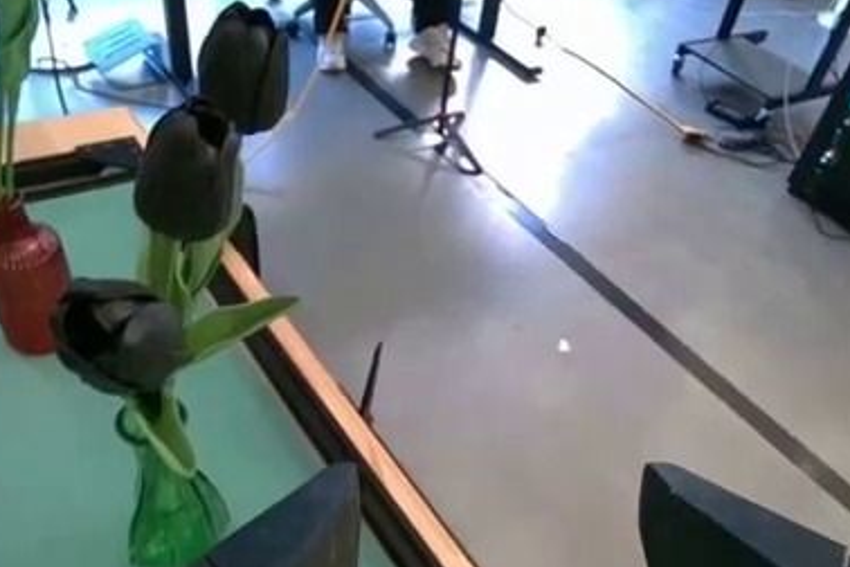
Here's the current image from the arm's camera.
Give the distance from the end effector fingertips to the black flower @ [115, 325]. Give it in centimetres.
~13.3 centimetres
